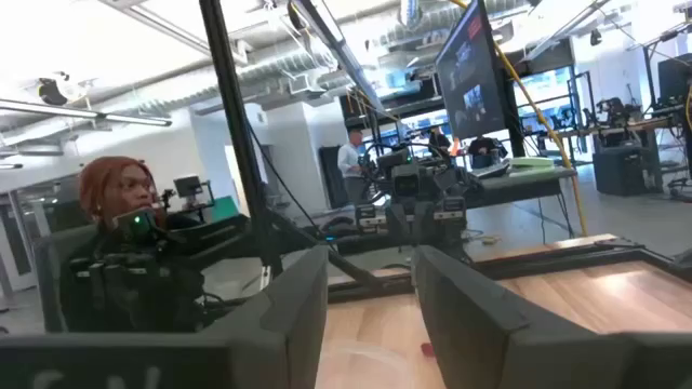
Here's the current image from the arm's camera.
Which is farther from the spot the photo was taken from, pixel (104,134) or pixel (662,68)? Pixel (104,134).
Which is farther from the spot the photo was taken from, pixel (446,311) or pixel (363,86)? Pixel (363,86).
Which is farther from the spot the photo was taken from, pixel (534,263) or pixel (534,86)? Pixel (534,86).
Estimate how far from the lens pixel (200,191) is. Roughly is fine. 5.1 metres.
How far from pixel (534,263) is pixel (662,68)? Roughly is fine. 4.5 metres.
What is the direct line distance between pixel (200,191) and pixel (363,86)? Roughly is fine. 2.8 metres.
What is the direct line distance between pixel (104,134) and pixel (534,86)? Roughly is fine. 6.3 metres.
